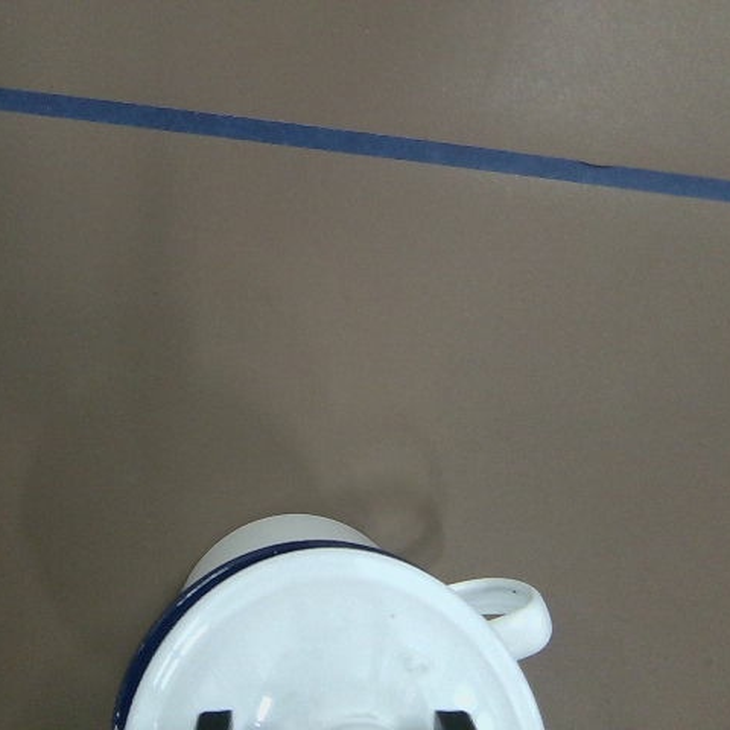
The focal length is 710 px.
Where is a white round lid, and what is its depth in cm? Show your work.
Location: (320, 637)
Edge pixels: (149, 637), (498, 637)
Size in the image = 498 - 149 = 349 px
True size ≈ 9.3 cm
Distance = focal length · true size / size in the image = 710 · 9.3 / 349 = 18.9 cm
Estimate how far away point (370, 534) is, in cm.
29.4
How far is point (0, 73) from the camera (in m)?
0.296
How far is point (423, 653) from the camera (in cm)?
17.8
